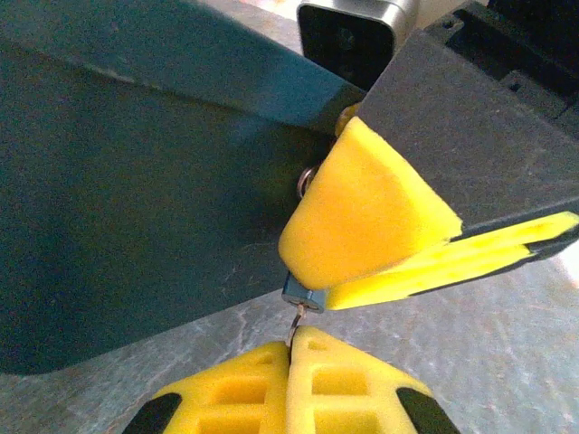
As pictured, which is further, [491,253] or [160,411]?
[491,253]

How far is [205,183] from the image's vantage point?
3.21 inches

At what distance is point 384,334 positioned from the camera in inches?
9.38

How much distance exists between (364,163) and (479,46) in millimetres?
57

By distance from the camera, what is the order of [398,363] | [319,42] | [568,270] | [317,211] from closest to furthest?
[317,211]
[319,42]
[398,363]
[568,270]

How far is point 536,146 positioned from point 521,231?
1.9cm

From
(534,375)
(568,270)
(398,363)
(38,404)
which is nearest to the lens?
(38,404)

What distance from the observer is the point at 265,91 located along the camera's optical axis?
0.265 ft

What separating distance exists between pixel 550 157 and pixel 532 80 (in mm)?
29

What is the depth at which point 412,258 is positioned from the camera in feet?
0.243

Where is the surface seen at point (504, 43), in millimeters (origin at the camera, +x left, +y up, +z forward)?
(-58, 46, 93)

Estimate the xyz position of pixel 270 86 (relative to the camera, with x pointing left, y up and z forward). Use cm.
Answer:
(0.3, 3.0, 8.1)

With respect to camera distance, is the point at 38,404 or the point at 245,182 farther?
the point at 38,404

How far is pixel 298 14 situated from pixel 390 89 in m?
0.078

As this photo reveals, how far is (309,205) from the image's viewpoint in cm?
8.2

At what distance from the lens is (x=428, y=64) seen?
8.6 cm

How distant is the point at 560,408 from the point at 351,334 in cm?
22.5

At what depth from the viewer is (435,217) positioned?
0.230ft

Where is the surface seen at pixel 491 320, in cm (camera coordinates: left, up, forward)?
(-19.4, -9.7, 33.2)

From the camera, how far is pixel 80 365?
134 millimetres

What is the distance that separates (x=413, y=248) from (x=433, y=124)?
0.029 m

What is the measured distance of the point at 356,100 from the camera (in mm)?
110

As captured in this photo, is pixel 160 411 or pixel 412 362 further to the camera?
pixel 412 362
